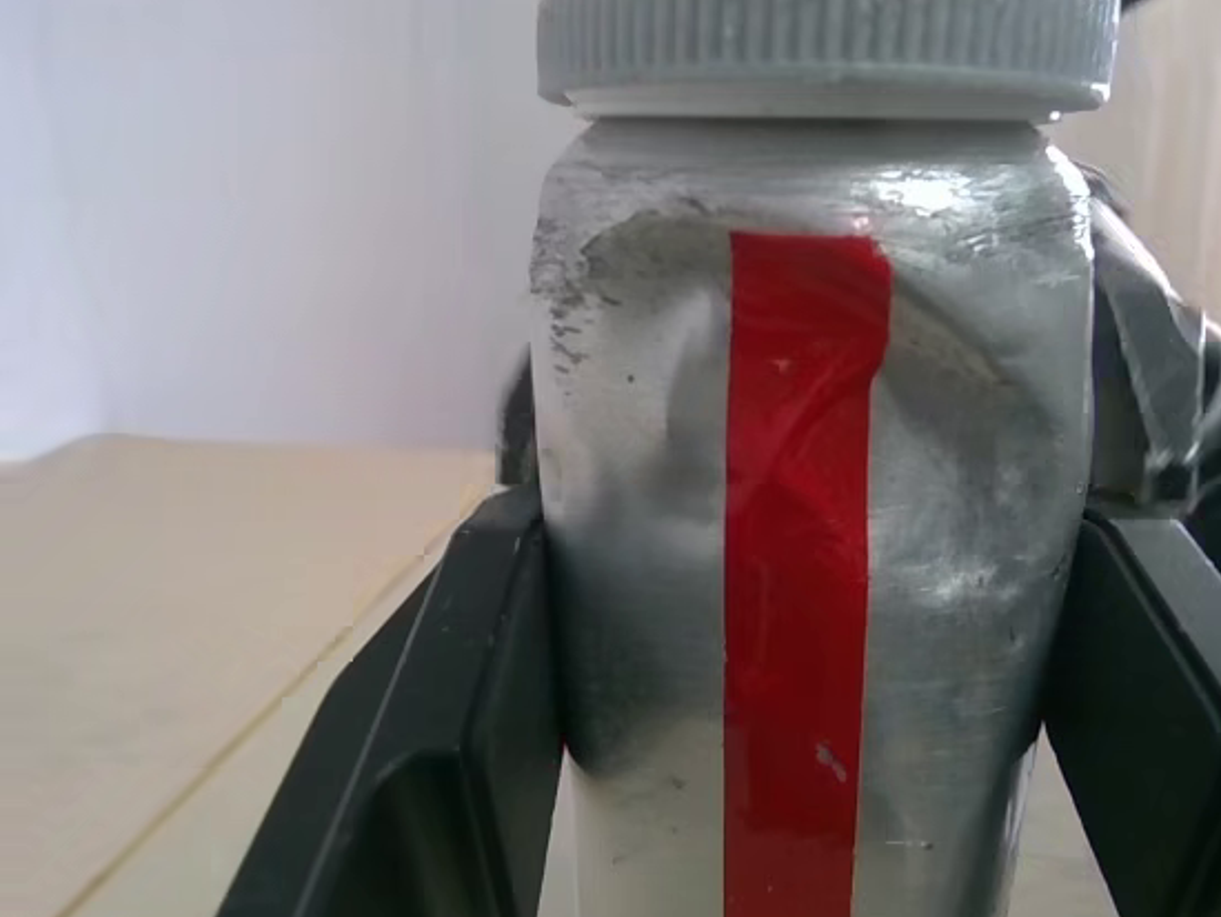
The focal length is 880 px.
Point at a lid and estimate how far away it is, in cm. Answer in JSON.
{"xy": [889, 25], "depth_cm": 5.8}
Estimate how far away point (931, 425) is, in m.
0.065
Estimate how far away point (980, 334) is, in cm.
6.4
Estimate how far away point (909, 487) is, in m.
0.066
